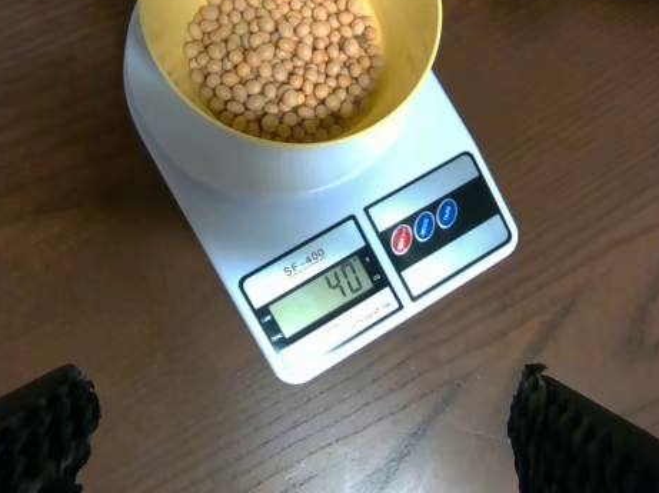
Check whether the end effector's approach axis comes within 4.3 cm of the yellow bowl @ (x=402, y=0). (Y/N) -> N
Should the jaws be shifted right to match up with the white scale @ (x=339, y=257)? (Y/N) -> Y
Would moving the gripper 6 cm in its pointing direction leave it still before the white scale? (Y/N) -> Y
How far ahead along the tool axis is the yellow bowl from the TCP? -> 16.1 cm
